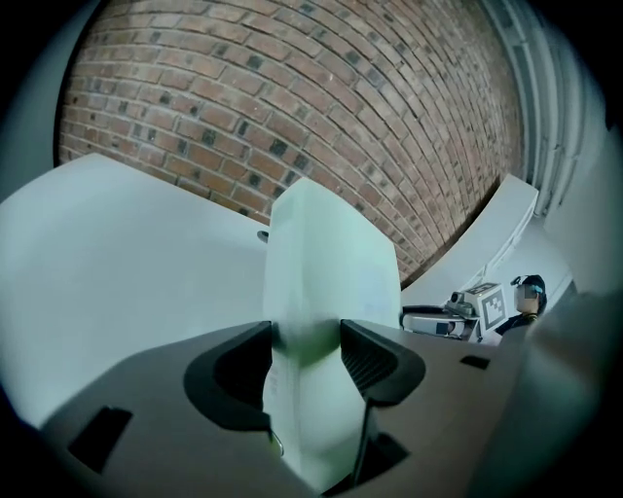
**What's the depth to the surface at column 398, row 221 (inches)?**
24.4

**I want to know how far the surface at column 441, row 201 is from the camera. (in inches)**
23.2

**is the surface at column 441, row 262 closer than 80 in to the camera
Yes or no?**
Yes.

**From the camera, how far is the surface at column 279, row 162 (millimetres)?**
396

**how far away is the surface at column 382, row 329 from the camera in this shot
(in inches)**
2.9

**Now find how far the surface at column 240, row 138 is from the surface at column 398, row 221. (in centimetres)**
69.7

